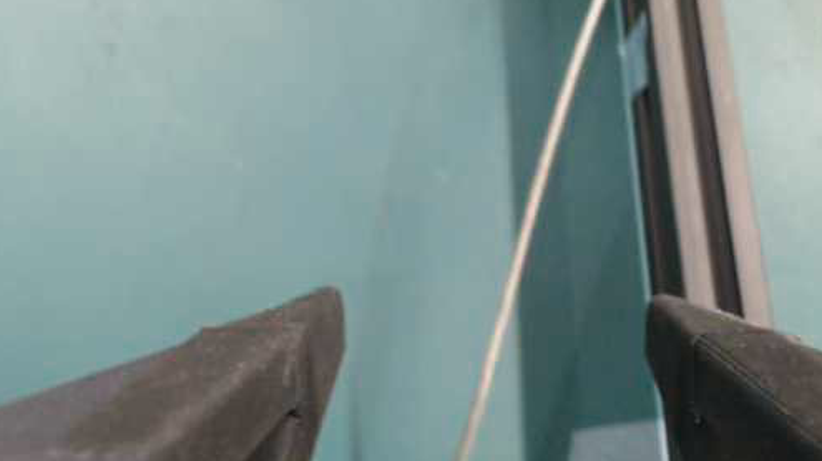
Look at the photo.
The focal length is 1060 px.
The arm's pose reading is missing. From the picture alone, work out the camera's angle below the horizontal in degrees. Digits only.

60

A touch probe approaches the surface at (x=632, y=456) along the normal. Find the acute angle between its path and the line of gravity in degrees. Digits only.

3

